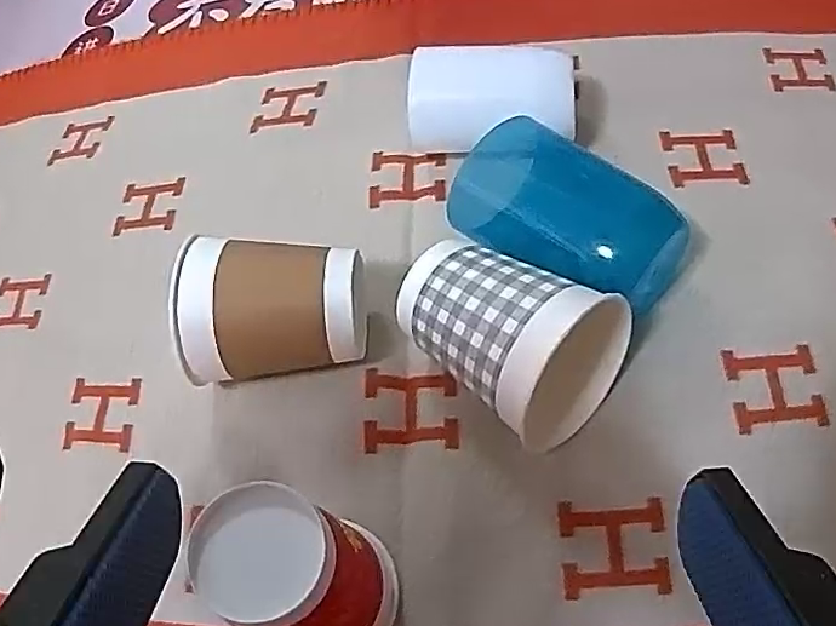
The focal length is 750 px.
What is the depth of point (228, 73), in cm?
54.6
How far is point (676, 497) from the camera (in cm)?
31.1
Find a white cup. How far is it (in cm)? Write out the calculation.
Pixel: (491, 95)
Opposite edges: (406, 99), (576, 99)
Apparent size = 576 - 406 = 170 px
Real size ≈ 9.5 cm
Depth = focal length * real size / apparent size = 750 * 9.5 / 170 = 41.9 cm
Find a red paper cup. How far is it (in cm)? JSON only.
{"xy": [307, 579], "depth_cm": 24.1}
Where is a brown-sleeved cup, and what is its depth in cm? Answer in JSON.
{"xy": [270, 309], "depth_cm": 34.0}
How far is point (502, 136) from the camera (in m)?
0.366
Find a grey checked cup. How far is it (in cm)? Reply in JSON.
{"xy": [503, 332], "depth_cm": 30.1}
